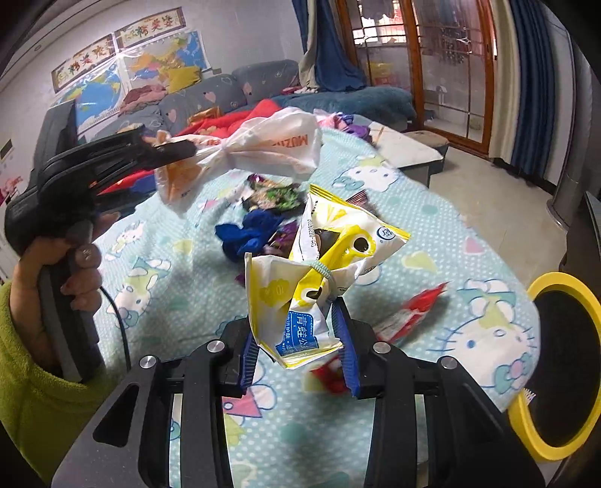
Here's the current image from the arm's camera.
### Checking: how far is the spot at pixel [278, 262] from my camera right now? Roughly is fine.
0.10 m

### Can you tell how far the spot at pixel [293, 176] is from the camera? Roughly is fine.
0.20 m

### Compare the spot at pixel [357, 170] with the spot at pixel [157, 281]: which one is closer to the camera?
the spot at pixel [157, 281]

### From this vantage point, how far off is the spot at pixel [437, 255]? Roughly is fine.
0.19 m

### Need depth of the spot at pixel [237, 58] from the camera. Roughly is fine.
2.16 m

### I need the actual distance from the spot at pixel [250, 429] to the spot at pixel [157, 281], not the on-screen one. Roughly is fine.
0.20 m

